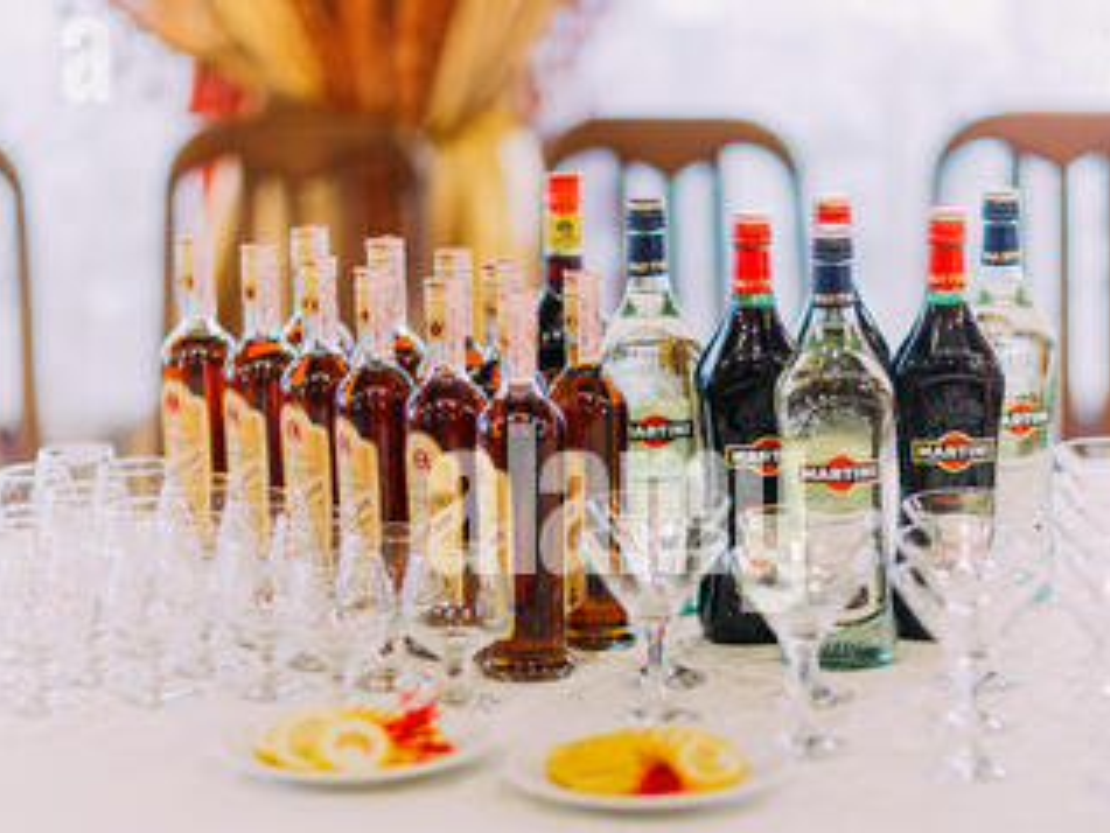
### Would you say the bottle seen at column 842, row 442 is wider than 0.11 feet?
Yes

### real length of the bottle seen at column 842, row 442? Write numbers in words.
One foot

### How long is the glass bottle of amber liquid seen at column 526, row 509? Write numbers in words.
One foot

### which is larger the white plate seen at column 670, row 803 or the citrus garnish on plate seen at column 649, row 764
The white plate

